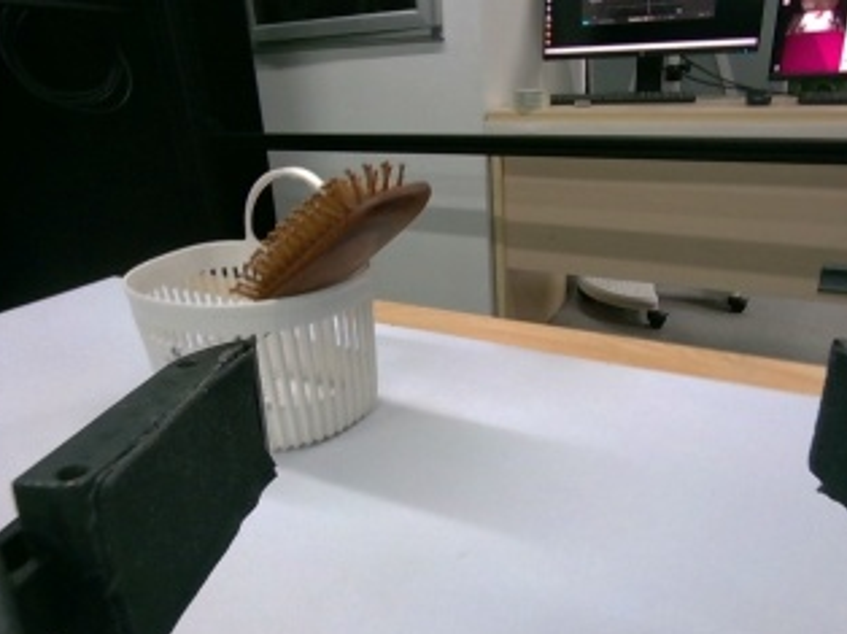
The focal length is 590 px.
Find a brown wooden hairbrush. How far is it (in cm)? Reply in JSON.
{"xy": [338, 227], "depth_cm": 29.2}
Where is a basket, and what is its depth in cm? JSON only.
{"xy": [311, 327], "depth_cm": 33.6}
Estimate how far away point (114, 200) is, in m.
1.489
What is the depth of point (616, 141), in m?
1.082
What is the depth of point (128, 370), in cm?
47.1
